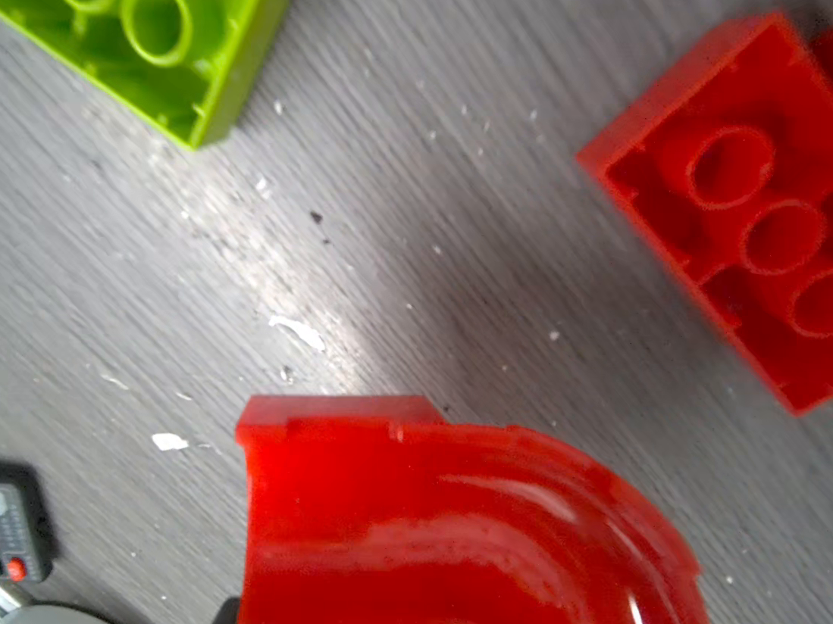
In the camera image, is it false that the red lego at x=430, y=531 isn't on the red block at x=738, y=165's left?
Yes
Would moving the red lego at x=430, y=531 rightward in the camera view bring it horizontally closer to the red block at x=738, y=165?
Yes
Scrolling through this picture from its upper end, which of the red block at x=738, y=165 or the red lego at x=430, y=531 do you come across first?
The red block
